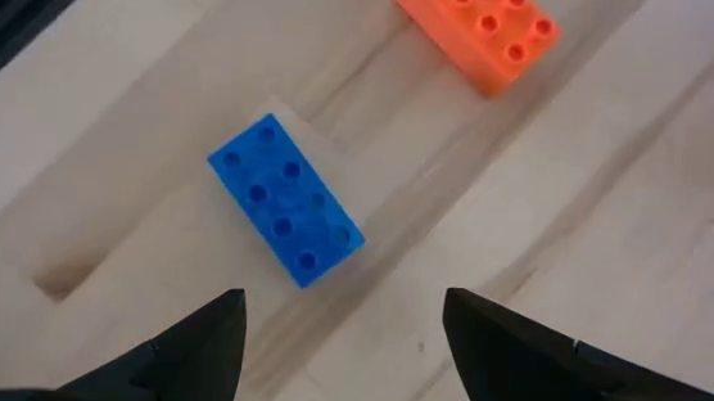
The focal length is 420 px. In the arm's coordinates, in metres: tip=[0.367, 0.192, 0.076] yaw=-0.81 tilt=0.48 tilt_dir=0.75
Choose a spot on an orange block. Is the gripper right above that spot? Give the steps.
Orange block: at (496, 34)
Going straight down, the gripper lands at: (328, 297)
Error right in the picture ≈ 0.069 m
Error up in the picture ≈ 0.108 m
Picture right, in the arm's axes = (cos(yaw), sin(yaw)) = (cos(-0.81), sin(-0.81)) = (0.689, -0.724)
Picture up, in the arm's axes = (-sin(yaw), cos(yaw)) = (0.724, 0.689)
Move = error right * picture right + error up * picture up = 0.069 * (0.689, -0.724) + 0.108 * (0.724, 0.689) = (0.126, 0.024) m
Target = tip + move = (0.367, 0.192) + (0.126, 0.024) = (0.493, 0.216) m
Length of the move = sqrt(0.126^2 + 0.024^2) = 0.128 m
Lined up (within 0.02 m)? 0.128 >= 0.02, so no
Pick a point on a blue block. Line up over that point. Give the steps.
Blue block: at (267, 174)
Going straight down, the gripper lands at: (328, 297)
Error right in the picture ≈ -0.026 m
Error up in the picture ≈ 0.048 m
Picture right, in the arm's axes = (cos(yaw), sin(yaw)) = (cos(-0.81), sin(-0.81)) = (0.689, -0.724)
Picture up, in the arm's axes = (-sin(yaw), cos(yaw)) = (0.724, 0.689)
Move = error right * picture right + error up * picture up = -0.026 * (0.689, -0.724) + 0.048 * (0.724, 0.689) = (0.017, 0.052) m
Target = tip + move = (0.367, 0.192) + (0.017, 0.052) = (0.384, 0.244) m
Length of the move = sqrt(0.017^2 + 0.052^2) = 0.055 m
Lined up already (within 0.02 m)? 0.055 >= 0.02, so no
